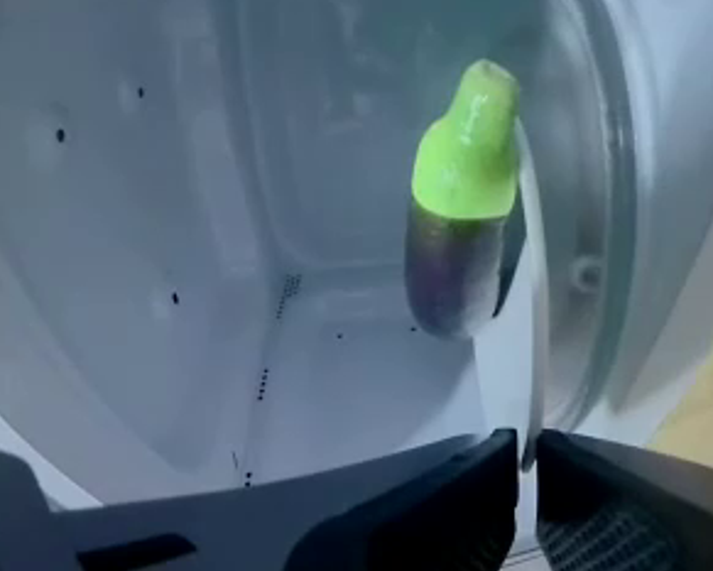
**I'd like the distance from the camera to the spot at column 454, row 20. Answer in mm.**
212 mm

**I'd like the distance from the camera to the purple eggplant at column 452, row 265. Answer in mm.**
112 mm

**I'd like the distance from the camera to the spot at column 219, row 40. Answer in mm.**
234 mm

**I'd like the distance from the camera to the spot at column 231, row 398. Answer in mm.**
259 mm

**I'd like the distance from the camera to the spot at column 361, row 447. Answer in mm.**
249 mm

